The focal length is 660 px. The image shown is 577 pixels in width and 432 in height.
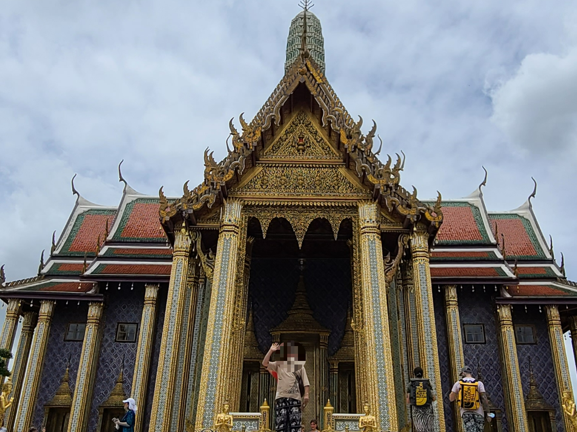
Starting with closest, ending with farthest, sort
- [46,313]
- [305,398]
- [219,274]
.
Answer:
[305,398], [219,274], [46,313]

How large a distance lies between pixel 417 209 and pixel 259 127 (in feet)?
10.4

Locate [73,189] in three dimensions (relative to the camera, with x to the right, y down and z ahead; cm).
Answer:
(-640, -79, 2009)

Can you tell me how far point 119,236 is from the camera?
1770cm

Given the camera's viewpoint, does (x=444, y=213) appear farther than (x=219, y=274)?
Yes

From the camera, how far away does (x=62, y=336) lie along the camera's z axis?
52.8 ft

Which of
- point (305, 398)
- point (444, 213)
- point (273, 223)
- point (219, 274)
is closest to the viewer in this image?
point (305, 398)

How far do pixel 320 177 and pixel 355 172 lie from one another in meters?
0.63

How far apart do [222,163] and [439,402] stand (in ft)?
17.8

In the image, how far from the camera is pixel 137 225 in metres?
18.3

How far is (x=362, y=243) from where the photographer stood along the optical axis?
11.0 m

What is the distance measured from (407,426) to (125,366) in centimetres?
744

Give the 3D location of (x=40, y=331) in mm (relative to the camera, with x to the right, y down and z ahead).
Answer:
(-5737, 2684, 15746)

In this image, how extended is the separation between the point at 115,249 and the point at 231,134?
257 inches

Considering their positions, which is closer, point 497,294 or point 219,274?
point 219,274

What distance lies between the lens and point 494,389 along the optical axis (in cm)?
1490

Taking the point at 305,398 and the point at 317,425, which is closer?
the point at 305,398

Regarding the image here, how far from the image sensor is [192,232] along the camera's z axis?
11796 mm

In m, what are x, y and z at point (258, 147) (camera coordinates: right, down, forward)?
(-0.51, -1.24, 11.92)

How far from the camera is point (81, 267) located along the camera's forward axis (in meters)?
17.1

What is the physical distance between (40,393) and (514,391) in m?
10.6

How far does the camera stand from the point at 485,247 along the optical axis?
17048mm

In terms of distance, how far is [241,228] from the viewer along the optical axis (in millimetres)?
11329
